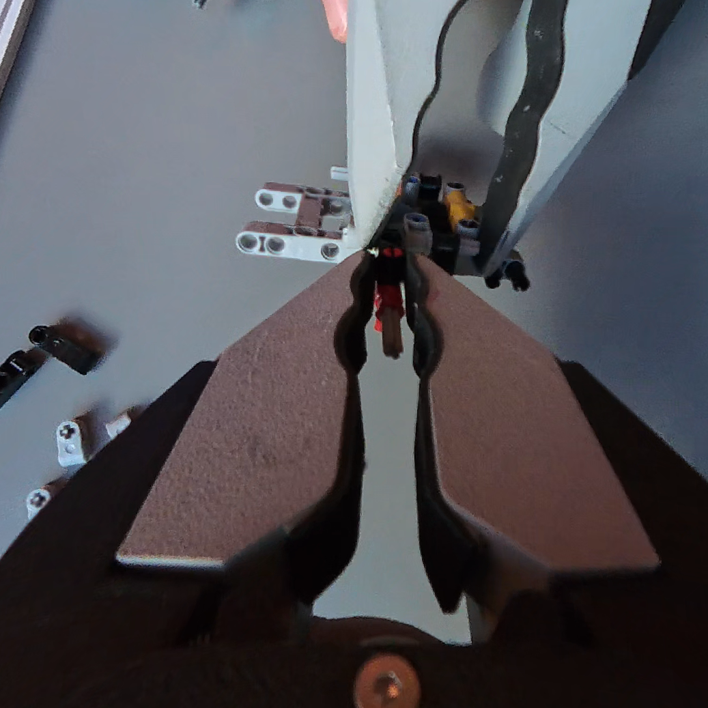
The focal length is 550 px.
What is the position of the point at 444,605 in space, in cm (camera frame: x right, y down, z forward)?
(3.5, 9.0, 20.6)

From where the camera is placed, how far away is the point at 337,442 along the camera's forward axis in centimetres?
8.1

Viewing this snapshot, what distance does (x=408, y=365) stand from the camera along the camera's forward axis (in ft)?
0.738

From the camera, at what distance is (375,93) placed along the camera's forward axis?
0.127 m

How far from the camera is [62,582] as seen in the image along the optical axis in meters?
0.067

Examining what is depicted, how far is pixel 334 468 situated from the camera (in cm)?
7.8

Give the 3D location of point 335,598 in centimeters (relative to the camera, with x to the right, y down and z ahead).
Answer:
(-0.5, 8.9, 21.4)

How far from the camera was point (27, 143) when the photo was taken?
0.217 metres

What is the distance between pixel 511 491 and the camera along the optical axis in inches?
2.88

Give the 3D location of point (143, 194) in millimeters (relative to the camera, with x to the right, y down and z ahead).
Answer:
(-81, -65, 220)

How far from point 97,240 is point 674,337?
248mm

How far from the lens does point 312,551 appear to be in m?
0.073

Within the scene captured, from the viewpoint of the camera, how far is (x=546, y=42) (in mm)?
133
